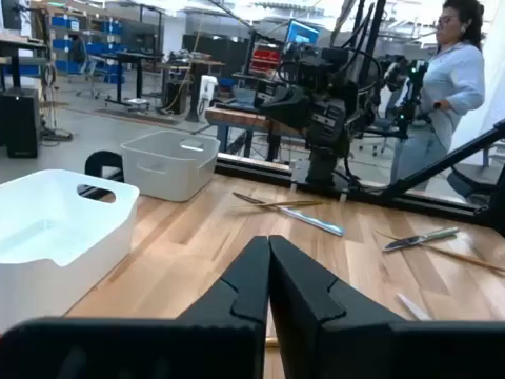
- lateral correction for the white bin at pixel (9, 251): left
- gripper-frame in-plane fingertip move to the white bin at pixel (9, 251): 27.8 cm left, 14.2 cm down
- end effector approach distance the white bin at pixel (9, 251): 24.7 cm
